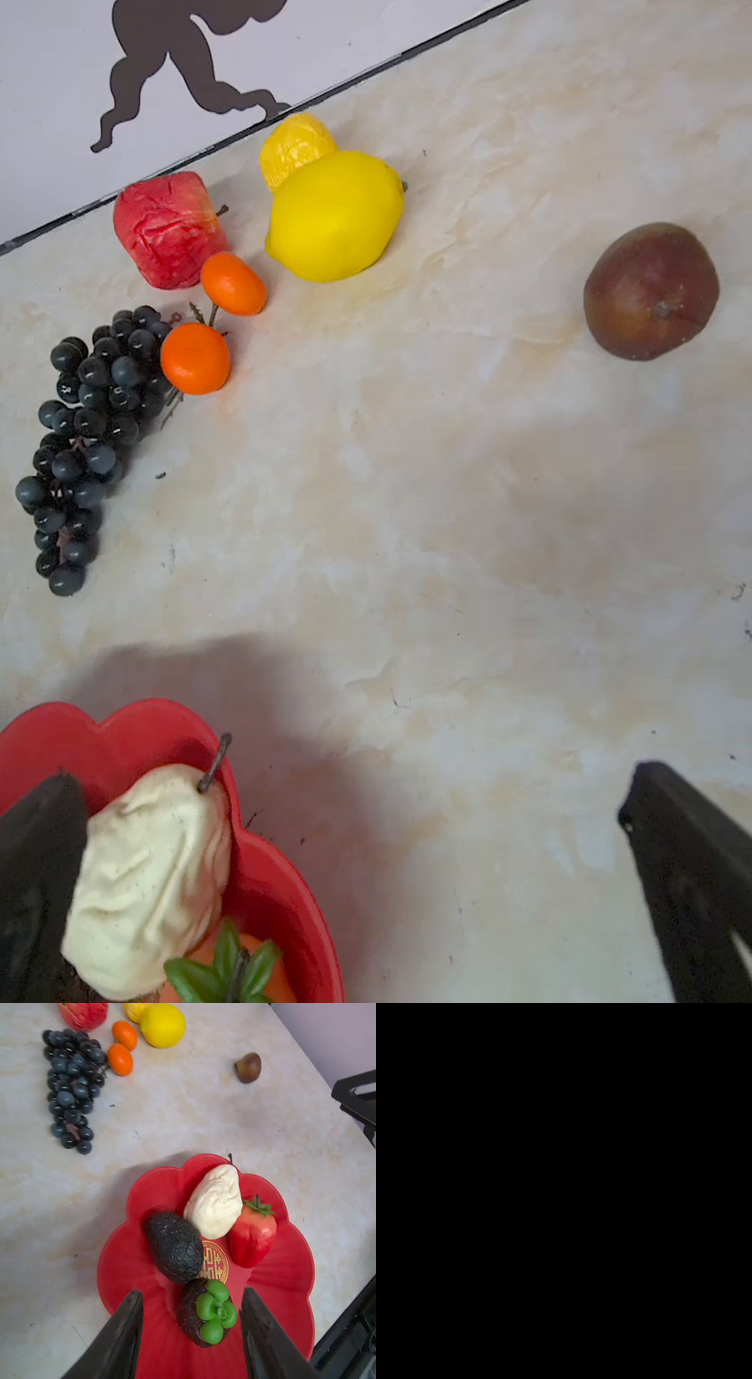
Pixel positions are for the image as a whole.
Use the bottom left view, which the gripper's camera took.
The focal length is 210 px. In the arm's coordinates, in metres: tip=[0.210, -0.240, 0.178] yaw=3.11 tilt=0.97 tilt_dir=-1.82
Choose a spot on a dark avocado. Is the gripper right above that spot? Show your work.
Dark avocado: pixel (174, 1247)
Spot straight below the gripper: (142, 1298)
Error right in the picture ≈ 0.022 m
Error up in the picture ≈ 0.045 m
Picture right, in the arm's axes = (cos(yaw), sin(yaw)) = (cos(3.11), sin(3.11)) = (-1.000, 0.032)
Picture up, in the arm's axes = (-sin(yaw), cos(yaw)) = (-0.032, -1.000)
Move = error right × picture right + error up × picture up = 0.022 × (-1.000, 0.032) + 0.045 × (-0.032, -1.000) = (-0.023, -0.044) m
Goal = tip + move = (0.210, -0.240) + (-0.023, -0.044) = (0.187, -0.284) m
Distance to move = √((-0.023)² + (-0.044)²) = 0.050 m
Lined up (within 0.02 m)? 0.050 ≥ 0.02, so no
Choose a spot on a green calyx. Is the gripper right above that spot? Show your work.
Green calyx: pixel (205, 1316)
Spot straight below the gripper: (142, 1298)
Error right in the picture ≈ 0.052 m
Error up in the picture ≈ -0.013 m
Picture right, in the arm's axes = (cos(yaw), sin(yaw)) = (cos(3.11), sin(3.11)) = (-1.000, 0.032)
Picture up, in the arm's axes = (-sin(yaw), cos(yaw)) = (-0.032, -1.000)
Move = error right × picture right + error up × picture up = 0.052 × (-1.000, 0.032) + (-0.013) × (-0.032, -1.000) = (-0.052, 0.015) m
Goal = tip + move = (0.210, -0.240) + (-0.052, 0.015) = (0.158, -0.225) m
Distance to move = √((-0.052)² + 0.015²) = 0.054 m
Lined up (within 0.02 m)? 0.054 ≥ 0.02, so no
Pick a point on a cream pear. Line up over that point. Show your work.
Cream pear: pixel (214, 1202)
Spot straight below the gripper: (142, 1298)
Error right in the picture ≈ 0.064 m
Error up in the picture ≈ 0.092 m
Picture right, in the arm's axes = (cos(yaw), sin(yaw)) = (cos(3.11), sin(3.11)) = (-1.000, 0.032)
Picture up, in the arm's axes = (-sin(yaw), cos(yaw)) = (-0.032, -1.000)
Move = error right × picture right + error up × picture up = 0.064 × (-1.000, 0.032) + 0.092 × (-0.032, -1.000) = (-0.067, -0.090) m
Goal = tip + move = (0.210, -0.240) + (-0.067, -0.090) = (0.143, -0.330) m
Distance to move = √((-0.067)² + (-0.090)²) = 0.112 m
Lined up to begin with (within 0.02 m)? 0.112 ≥ 0.02, so no
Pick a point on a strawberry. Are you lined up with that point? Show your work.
Strawberry: pixel (253, 1237)
Spot straight below the gripper: (142, 1298)
Error right in the picture ≈ 0.121 m
Error up in the picture ≈ 0.062 m
Picture right, in the arm's axes = (cos(yaw), sin(yaw)) = (cos(3.11), sin(3.11)) = (-1.000, 0.032)
Picture up, in the arm's axes = (-sin(yaw), cos(yaw)) = (-0.032, -1.000)
Move = error right × picture right + error up × picture up = 0.121 × (-1.000, 0.032) + 0.062 × (-0.032, -1.000) = (-0.123, -0.058) m
Goal = tip + move = (0.210, -0.240) + (-0.123, -0.058) = (0.087, -0.298) m
Distance to move = √((-0.123)² + (-0.058)²) = 0.136 m
Lined up (within 0.02 m)? 0.136 ≥ 0.02, so no
